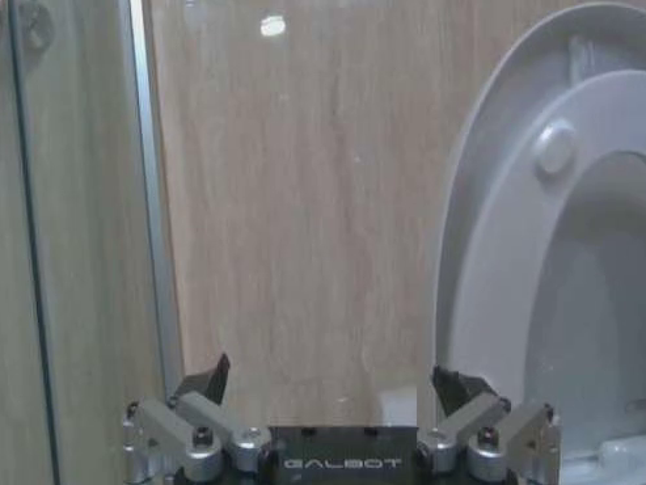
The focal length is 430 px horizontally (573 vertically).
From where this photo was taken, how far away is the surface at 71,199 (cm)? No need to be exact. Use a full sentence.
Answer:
The surface at 71,199 lies at roughly 57 cm from the camera.
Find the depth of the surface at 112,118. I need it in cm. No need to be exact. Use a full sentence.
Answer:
The range from the camera to the surface at 112,118 is 71 cm.
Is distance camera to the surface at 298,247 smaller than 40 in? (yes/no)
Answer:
Yes
